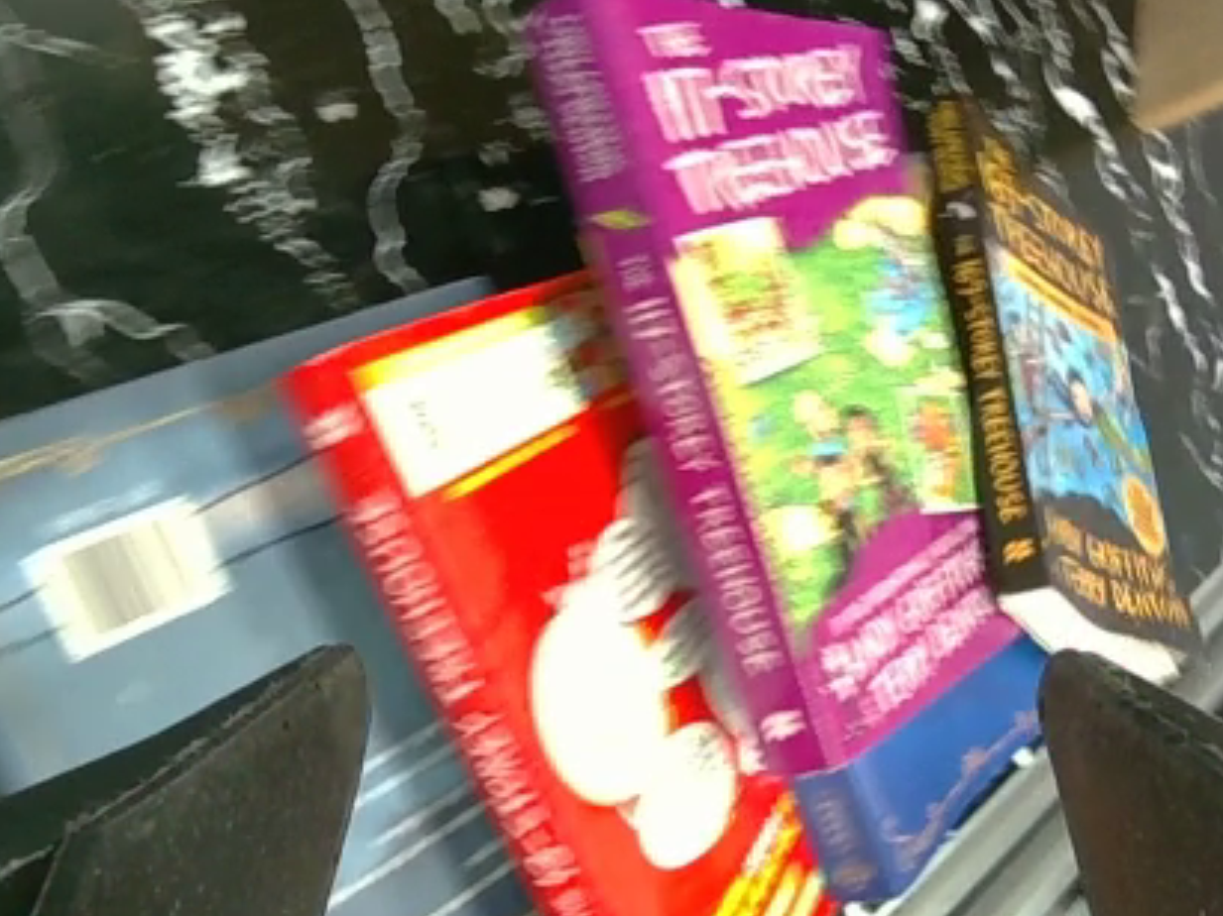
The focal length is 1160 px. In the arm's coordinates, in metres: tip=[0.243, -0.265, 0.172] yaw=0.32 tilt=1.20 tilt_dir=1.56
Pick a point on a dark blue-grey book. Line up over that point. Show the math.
Dark blue-grey book: at (111, 557)
Where the gripper would land: (273, 723)
Error right in the image ~ -0.042 m
Error up in the image ~ 0.031 m
Image right, in the arm's axes = (cos(yaw), sin(yaw)) = (cos(0.32), sin(0.32)) = (0.949, 0.315)
Image up, in the arm's axes = (-sin(yaw), cos(yaw)) = (-0.315, 0.949)
Move = error right * image right + error up * image up = -0.042 * (0.949, 0.315) + 0.031 * (-0.315, 0.949) = (-0.050, 0.016) m
New position = tip + move = (0.243, -0.265) + (-0.050, 0.016) = (0.193, -0.249) m
Distance to move = sqrt((-0.050)**2 + 0.016**2) = 0.052 m
Lined up before moving (within 0.02 m)? 0.052 >= 0.02, so no
